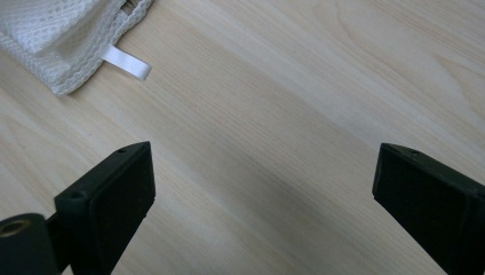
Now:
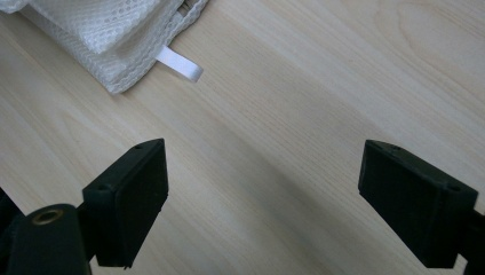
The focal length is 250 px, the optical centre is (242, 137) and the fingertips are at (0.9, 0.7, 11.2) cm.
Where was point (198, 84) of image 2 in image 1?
[147, 82]
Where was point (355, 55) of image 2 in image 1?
[298, 46]
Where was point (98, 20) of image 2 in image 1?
[33, 19]
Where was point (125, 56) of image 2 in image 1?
[69, 56]
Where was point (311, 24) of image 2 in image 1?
[255, 18]
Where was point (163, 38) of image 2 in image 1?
[108, 37]
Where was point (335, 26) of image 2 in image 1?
[278, 19]
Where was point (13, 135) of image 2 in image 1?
out of view
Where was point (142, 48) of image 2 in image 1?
[86, 47]
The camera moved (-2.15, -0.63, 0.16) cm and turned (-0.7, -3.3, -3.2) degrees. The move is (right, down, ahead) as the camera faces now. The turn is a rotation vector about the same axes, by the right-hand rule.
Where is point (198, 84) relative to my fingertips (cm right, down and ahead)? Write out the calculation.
Same point in image 1: (147, 82)
Lens distortion: small
Corrected for the turn = (147, 82) rotated by (0.7, 3.3, 3.2) degrees = (166, 75)
Shift in x = 166 − 198 = -32 px
Pixels from centre = 166 − 242 = -76 px
Depth = (focal length × move right − pixels from centre × move ahead) ÷ shift = (250 × (-2.15) − (-76) × 0.16) ÷ (-32) = (-537.5 − (-12.16)) ÷ (-32) = -525.34 ÷ (-32) = 16.4 cm
Right of the camera = (x − centre x) × depth ÷ focal length = (198 − 242) × 16.4 ÷ 250 = -2.9 cm
Down from the camera = (y − centre y) × depth ÷ focal length = (84 − 137) × 16.4 ÷ 250 = -3.5 cm
Offset = (right, down, depth) − fingertips = (-2.9, -3.5, 16.4) − (0.9, 0.7, 11.2) = (-3.8, -4.2, 5.2) cm
Would the fingertips close on that exact spot? no
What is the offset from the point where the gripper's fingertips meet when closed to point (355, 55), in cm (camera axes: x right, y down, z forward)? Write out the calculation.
Same point in image 1: (298, 46)
Lens distortion: small
Corrected for the turn = (298, 46) rotated by (0.7, 3.3, 3.2) degrees = (319, 45)
Shift in x = 319 − 355 = -36 px
Pixels from centre = 319 − 242 = 77 px
Depth = (focal length × move right − pixels from centre × move ahead) ÷ shift = (250 × (-2.15) − 77 × 0.16) ÷ (-36) = (-537.5 − 12.32) ÷ (-36) = -549.82 ÷ (-36) = 15.3 cm
Right of the camera = (x − centre x) × depth ÷ focal length = (355 − 242) × 15.3 ÷ 250 = 6.9 cm
Down from the camera = (y − centre y) × depth ÷ focal length = (55 − 137) × 15.3 ÷ 250 = -5.0 cm
Offset = (right, down, depth) − fingertips = (6.9, -5.0, 15.3) − (0.9, 0.7, 11.2) = (6.0, -5.7, 4.1) cm
Would the fingertips close on that exact spot? no
